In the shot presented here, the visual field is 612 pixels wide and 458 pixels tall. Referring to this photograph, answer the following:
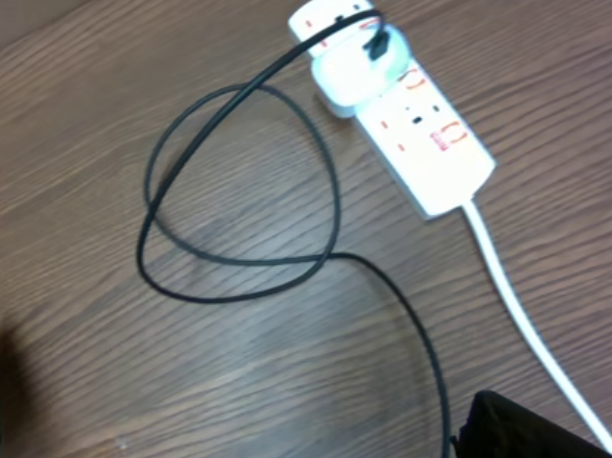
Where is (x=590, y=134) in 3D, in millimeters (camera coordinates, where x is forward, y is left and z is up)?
(407, -218, 73)

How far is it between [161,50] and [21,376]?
0.319m

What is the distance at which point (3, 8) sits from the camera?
400 mm

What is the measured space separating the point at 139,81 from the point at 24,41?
132 mm

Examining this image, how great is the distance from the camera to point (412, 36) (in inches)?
16.75

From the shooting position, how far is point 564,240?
39.4 centimetres

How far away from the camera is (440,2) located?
43.0 cm

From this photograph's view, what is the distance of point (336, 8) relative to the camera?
40.1 cm

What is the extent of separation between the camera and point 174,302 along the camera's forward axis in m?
0.392

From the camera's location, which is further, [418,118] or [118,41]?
[118,41]

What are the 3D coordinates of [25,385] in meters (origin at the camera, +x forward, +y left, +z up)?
(0.382, 0.243, -0.136)

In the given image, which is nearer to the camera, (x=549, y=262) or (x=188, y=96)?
(x=549, y=262)

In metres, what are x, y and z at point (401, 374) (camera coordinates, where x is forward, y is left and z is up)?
(0.379, -0.072, -0.112)

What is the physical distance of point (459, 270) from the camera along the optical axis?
1.285ft

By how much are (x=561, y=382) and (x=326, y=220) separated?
0.680 ft

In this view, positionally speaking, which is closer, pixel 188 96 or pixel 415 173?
pixel 415 173

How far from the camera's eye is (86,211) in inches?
16.01

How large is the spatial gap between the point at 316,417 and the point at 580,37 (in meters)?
0.370

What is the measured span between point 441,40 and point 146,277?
32.0cm

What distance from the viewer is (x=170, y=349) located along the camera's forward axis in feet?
1.264

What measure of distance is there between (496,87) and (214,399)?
1.120 feet
